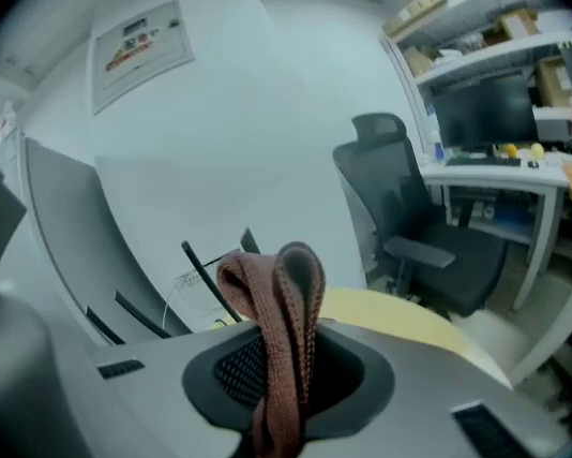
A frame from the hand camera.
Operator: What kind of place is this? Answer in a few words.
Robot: An indoor office or workroom
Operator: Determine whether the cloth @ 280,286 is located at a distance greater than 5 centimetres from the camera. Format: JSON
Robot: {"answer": true}
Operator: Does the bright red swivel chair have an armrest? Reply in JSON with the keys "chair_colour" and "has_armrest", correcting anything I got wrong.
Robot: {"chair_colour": "black or dark grey, not bright red", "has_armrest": true}
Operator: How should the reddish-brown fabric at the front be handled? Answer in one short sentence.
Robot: Pinch a fold of it firmly and lift it slowly so it doesn't snag.
